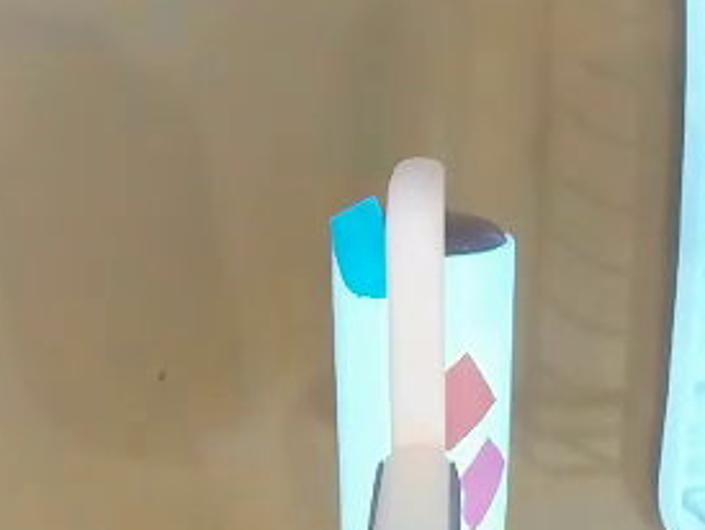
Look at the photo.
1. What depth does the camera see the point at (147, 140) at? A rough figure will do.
31 cm
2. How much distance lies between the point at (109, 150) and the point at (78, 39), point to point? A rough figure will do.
4 cm
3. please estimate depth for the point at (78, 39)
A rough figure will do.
30 cm
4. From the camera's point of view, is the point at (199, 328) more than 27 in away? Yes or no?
No
